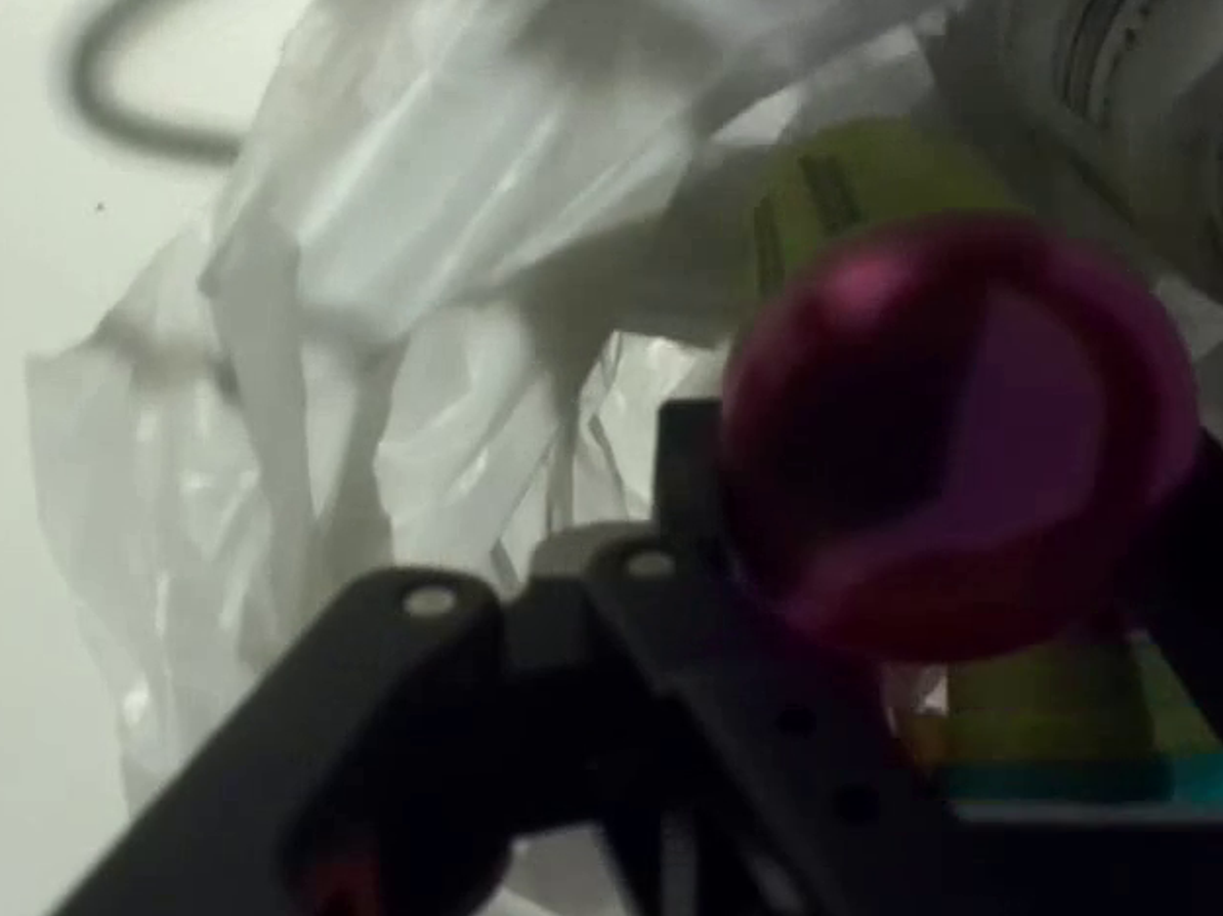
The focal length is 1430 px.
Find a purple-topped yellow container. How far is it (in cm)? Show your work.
Position in the image: (956, 440)
Opposite edges: (758, 315), (1126, 563)
Apparent size = √((1126 - 758)² + (563 - 315)²) = 444 px
Real size ≈ 4.6 cm
Depth = focal length × real size / apparent size = 1430 × 4.6 / 444 = 14.8 cm
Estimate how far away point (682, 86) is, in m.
0.15
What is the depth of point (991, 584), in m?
0.15
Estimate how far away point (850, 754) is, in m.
0.09
